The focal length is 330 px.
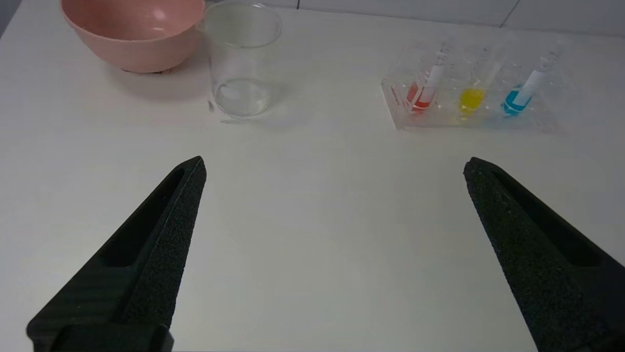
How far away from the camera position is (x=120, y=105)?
37.6cm

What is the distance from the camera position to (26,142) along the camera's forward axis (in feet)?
1.090

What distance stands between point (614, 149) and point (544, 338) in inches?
21.99

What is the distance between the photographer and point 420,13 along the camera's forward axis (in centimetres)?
57.6

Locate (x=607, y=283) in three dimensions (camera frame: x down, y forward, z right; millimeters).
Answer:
(22, 69, 62)

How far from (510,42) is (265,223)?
0.547 m

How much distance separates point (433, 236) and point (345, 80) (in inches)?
9.39

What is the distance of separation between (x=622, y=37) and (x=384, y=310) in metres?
0.757

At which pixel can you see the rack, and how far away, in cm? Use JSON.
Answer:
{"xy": [444, 118], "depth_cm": 45.0}

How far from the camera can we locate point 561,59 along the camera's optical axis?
0.578 m

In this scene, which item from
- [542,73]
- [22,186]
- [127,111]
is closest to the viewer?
[22,186]

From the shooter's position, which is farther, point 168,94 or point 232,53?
point 168,94

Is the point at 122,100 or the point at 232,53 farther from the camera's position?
the point at 122,100

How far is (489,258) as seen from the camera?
0.354m

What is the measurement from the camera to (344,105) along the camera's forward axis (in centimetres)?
43.3

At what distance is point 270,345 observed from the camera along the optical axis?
275mm

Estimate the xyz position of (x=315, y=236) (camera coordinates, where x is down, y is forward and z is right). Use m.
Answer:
(0.061, 0.333, 0.002)

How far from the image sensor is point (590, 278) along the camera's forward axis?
7.0cm
